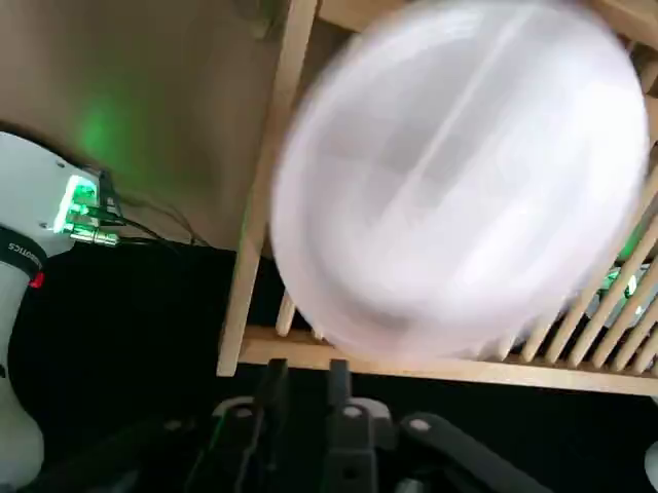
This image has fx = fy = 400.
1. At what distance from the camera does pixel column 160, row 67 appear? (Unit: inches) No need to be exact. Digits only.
15
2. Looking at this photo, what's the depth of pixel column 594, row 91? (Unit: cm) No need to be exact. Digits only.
17
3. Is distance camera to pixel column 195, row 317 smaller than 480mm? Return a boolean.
False
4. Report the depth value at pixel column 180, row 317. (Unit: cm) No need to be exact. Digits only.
64
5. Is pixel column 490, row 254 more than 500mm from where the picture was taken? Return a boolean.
False
